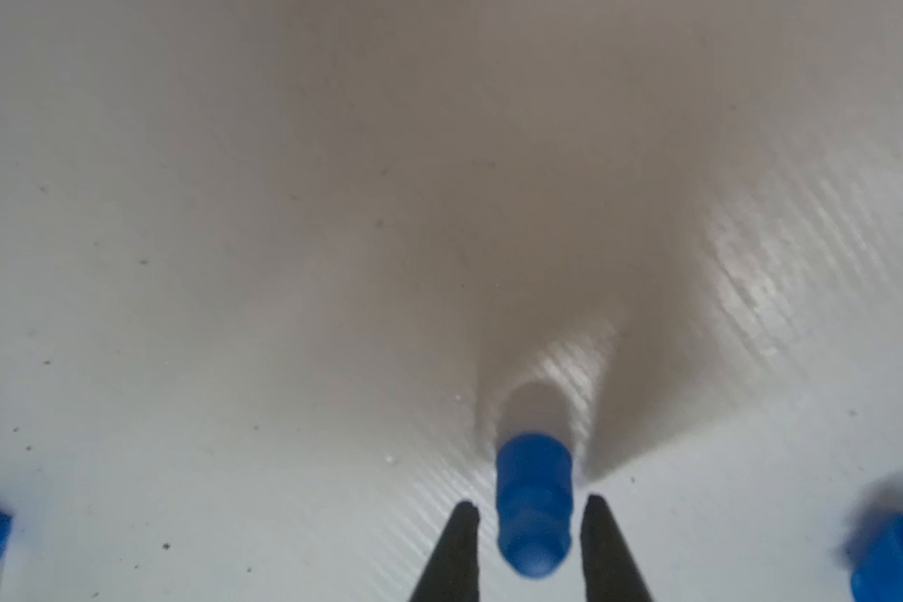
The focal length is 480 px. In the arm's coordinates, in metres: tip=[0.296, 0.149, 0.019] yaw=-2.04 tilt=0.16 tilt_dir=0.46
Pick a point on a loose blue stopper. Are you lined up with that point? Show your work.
Loose blue stopper: pixel (533, 487)
Where the gripper would land: (524, 527)
Gap right in the picture ≈ 0.002 m
Gap up in the picture ≈ 0.010 m
Picture right, in the arm's axes = (cos(yaw), sin(yaw)) = (cos(-2.04), sin(-2.04)) = (-0.452, -0.892)
Picture up, in the arm's axes = (-sin(yaw), cos(yaw)) = (0.892, -0.452)
Move = gap right × picture right + gap up × picture up = 0.002 × (-0.452, -0.892) + 0.010 × (0.892, -0.452) = (0.008, -0.006) m
Goal = tip + move = (0.296, 0.149) + (0.008, -0.006) = (0.304, 0.143) m
Length of the move = √(0.008² + (-0.006)²) = 0.010 m
Lined up (within 0.02 m)? 0.010 < 0.02, so yes
